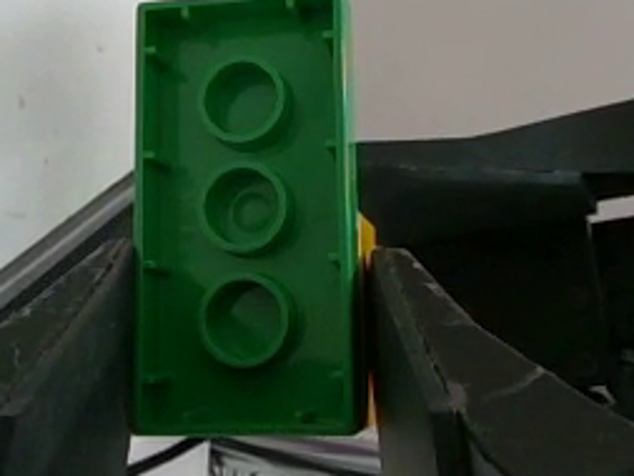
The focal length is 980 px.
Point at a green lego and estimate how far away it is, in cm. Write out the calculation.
Pixel: (244, 106)
Edge pixels: (136, 211), (354, 211)
Size in pixels = 354 - 136 = 218 px
Real size ~ 3.2 cm
Distance from the camera = focal length * real size / size in pixels = 980 * 3.2 / 218 = 14.4 cm
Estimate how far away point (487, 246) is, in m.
0.227
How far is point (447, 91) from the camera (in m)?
0.760
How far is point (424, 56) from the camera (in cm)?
75.8
